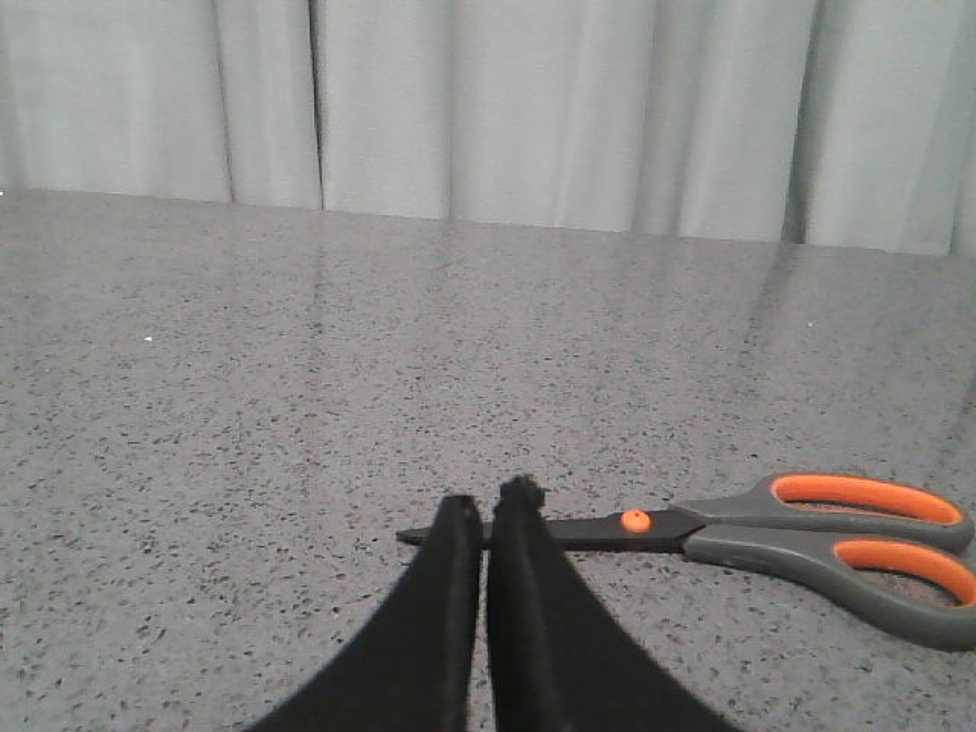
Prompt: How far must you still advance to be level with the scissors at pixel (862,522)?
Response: Around 5.0in to go.

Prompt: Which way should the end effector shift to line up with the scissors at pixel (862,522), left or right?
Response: Easy: right.

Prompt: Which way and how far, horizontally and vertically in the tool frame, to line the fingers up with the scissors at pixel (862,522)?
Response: The gripper should go 5.3in to the right and 3.3in down.

